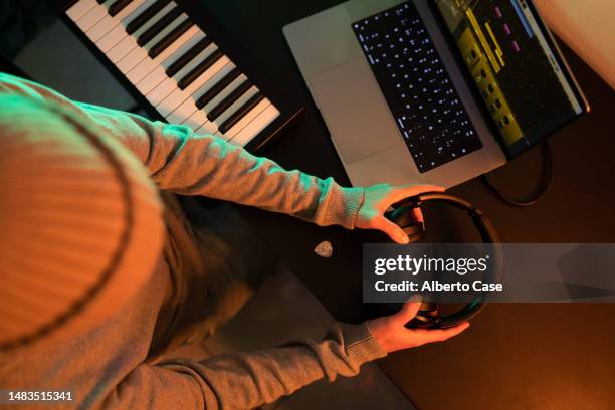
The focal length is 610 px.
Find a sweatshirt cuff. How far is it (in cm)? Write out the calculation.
Pixel: (362, 344)
Edge pixels: (345, 325), (375, 359)
Size in pixels = sqrt((375 - 345)^2 + (359 - 325)^2) = 45 px
Actual size ≈ 6.9 cm
Depth = focal length * actual size / size in pixels = 610 * 6.9 / 45 = 93.5 cm
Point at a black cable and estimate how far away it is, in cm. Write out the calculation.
Pixel: (539, 193)
Edge pixels: (499, 198), (552, 167)
Size in pixels = sqrt((552 - 499)^2 + (198 - 167)^2) = 61 px
Actual size ≈ 9.8 cm
Depth = focal length * actual size / size in pixels = 610 * 9.8 / 61 = 98.0 cm
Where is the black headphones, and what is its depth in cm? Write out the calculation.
Pixel: (419, 234)
Edge pixels: (437, 192), (461, 322)
Size in pixels = sqrt((461 - 437)^2 + (322 - 192)^2) = 132 px
Actual size ≈ 19.7 cm
Depth = focal length * actual size / size in pixels = 610 * 19.7 / 132 = 91.0 cm
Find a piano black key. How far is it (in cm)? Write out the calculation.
Pixel: (217, 87)
Edge pixels: (197, 106), (238, 69)
Size in pixels = sqrt((238 - 197)^2 + (106 - 69)^2) = 55 px
Actual size ≈ 8.9 cm
Depth = focal length * actual size / size in pixels = 610 * 8.9 / 55 = 98.7 cm
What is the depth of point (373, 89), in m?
0.981
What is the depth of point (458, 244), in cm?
96.9
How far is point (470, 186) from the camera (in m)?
0.984
